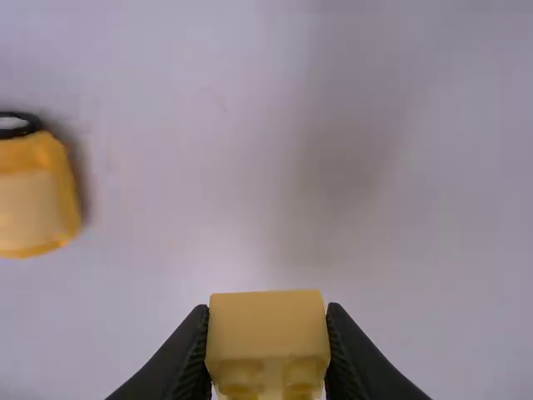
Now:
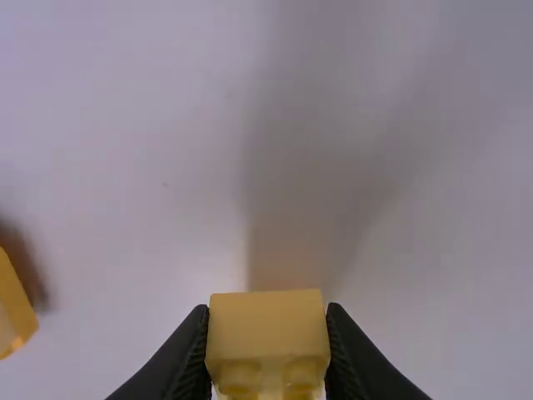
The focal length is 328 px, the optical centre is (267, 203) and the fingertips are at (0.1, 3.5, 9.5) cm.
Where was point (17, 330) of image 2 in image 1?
[65, 225]
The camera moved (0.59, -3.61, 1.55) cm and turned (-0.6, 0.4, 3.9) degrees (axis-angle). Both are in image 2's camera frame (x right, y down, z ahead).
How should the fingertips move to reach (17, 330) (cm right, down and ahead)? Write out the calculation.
In image 1: (65, 225)
Lens distortion: small
With the camera's turn undone = (65, 225) rotated by (0.6, -0.4, -3.9) degrees = (64, 235)
Disparity in y = 235 − 330 = -95 px
Pixels from centre = 235 − 203 = 32 px
Depth = (focal length × move down − pixels from centre × move ahead) / disparity = (328 × (-3.61) − 32 × 1.55) / (-95) = (-1184.08 − 49.6) / (-95) = -1233.68 / (-95) = 13.0 cm
Right of the camera ≈ -10.1 cm
Down from the camera ≈ 5.0 cm
From the fingertips = (right, down, depth) − fingertips = (-10.1, 5.0, 13.0) − (0.1, 3.5, 9.5) = (-10.2, 1.5, 3.5) cm
Is that point where the fingertips would close? no
